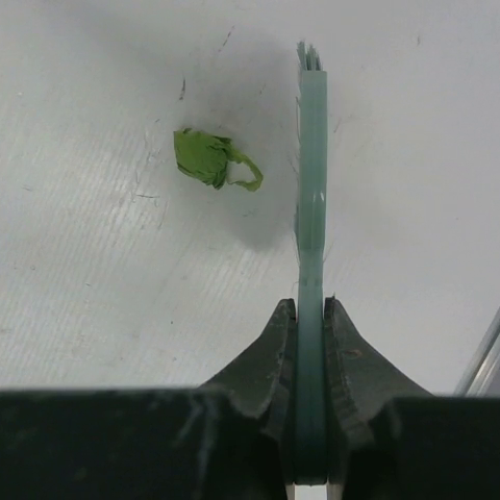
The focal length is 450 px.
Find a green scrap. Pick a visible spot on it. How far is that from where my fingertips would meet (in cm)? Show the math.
Where the fingertips would meet: at (307, 301), depth ≈ 14.9 cm
Green scrap: at (206, 151), depth ≈ 27.5 cm
Forward = object depth − fingertip depth = 27.5 − 14.9 = 12.6 cm
Right of the fingertips ≈ -6.3 cm
Down from the fingertips ≈ -7.7 cm
Distance = √(forward² + right² + down²) = √(12.6² + (-6.3)² + (-7.7)²) = 16.1 cm
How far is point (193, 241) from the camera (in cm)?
29.2
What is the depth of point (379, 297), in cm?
33.7
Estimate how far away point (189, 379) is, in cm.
30.8
